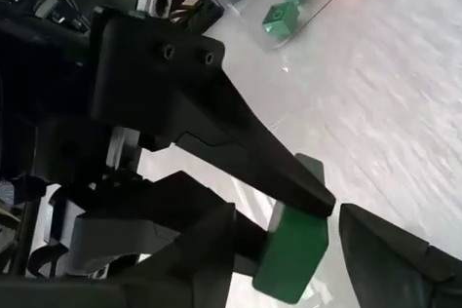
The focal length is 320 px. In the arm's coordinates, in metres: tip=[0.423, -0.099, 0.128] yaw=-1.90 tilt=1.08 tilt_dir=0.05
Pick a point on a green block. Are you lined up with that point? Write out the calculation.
Green block: pixel (294, 251)
Where the gripper would land, going straight down: (278, 219)
Error right in the picture ≈ 0.010 m
Error up in the picture ≈ -0.016 m
Picture right, in the arm's axes = (cos(yaw), sin(yaw)) = (cos(-1.90), sin(-1.90)) = (-0.323, -0.946)
Picture up, in the arm's axes = (-sin(yaw), cos(yaw)) = (0.946, -0.323)
Move = error right × picture right + error up × picture up = 0.010 × (-0.323, -0.946) + (-0.016) × (0.946, -0.323) = (-0.018, -0.004) m
Goal = tip + move = (0.423, -0.099) + (-0.018, -0.004) = (0.405, -0.103) m
Length of the move = √((-0.018)² + (-0.004)²) = 0.018 m
Lined up (within 0.02 m)? 0.018 < 0.02, so yes
